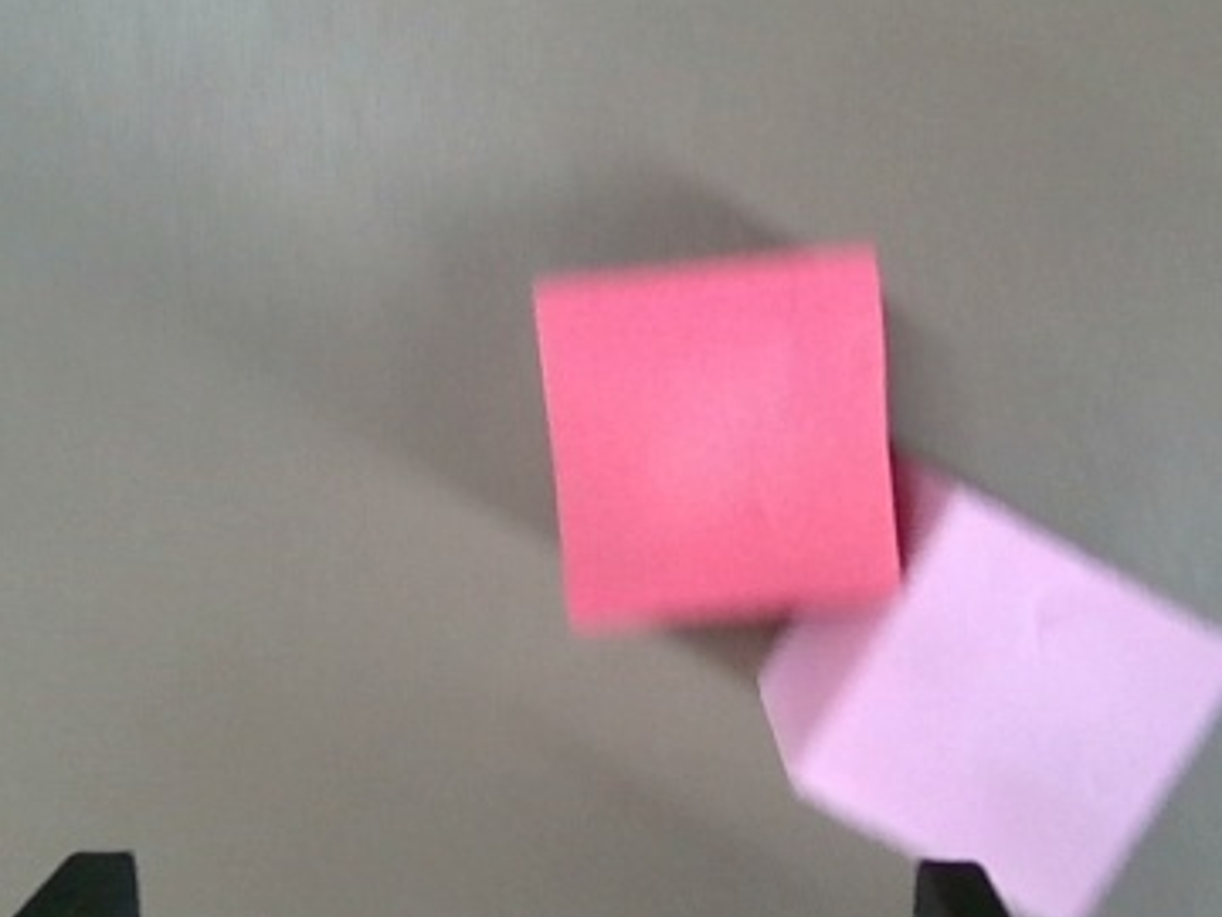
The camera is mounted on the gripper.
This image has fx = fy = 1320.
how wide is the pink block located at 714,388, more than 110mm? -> No
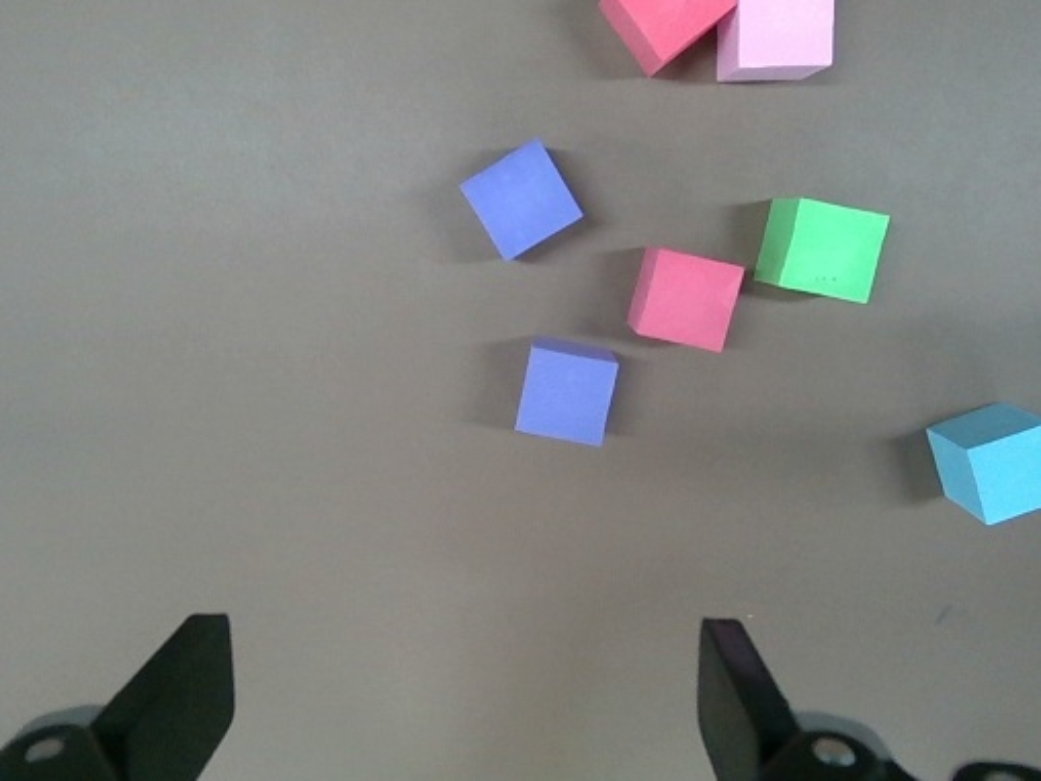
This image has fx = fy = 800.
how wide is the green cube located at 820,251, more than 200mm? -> No
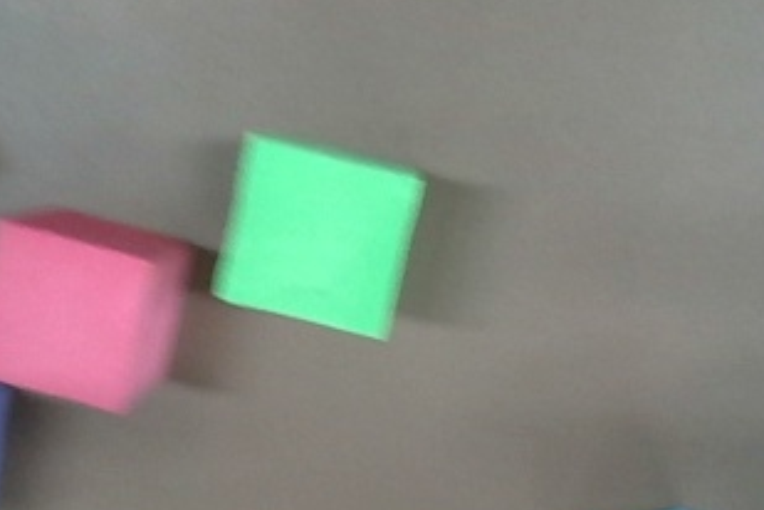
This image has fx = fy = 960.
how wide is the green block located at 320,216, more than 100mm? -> No
